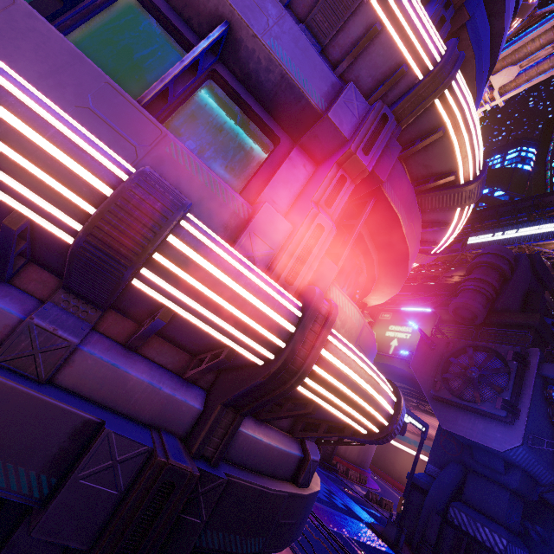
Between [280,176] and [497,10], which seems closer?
[280,176]

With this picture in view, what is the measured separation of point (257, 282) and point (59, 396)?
1.79 meters

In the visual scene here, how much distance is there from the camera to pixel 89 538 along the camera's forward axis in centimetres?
204

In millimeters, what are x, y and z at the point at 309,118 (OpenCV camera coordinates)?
(431, -2107, 3674)

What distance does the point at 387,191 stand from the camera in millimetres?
4152

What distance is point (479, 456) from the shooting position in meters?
17.0

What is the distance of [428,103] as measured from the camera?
418 cm

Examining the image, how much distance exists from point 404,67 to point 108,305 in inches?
197

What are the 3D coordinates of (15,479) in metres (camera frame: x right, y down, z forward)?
(-1.86, 1.44, 1.96)

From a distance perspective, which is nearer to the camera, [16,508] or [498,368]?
[16,508]

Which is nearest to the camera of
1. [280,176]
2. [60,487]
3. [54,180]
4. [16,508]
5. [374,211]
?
[54,180]

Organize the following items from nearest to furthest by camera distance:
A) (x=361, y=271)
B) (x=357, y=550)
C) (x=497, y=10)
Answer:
(x=361, y=271) → (x=497, y=10) → (x=357, y=550)

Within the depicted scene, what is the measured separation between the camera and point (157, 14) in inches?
128

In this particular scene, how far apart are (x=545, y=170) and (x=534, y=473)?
96.9 metres

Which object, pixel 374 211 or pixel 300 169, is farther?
pixel 374 211

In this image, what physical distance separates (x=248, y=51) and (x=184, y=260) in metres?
2.89

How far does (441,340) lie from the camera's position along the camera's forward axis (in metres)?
20.7

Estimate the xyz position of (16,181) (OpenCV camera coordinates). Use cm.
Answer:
(-161, -59, 171)

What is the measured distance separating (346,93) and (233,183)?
1.89 m

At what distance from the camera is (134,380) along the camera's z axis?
261 centimetres

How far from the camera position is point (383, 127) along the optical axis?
3713 mm

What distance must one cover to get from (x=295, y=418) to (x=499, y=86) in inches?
828

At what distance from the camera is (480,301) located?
23.1 metres
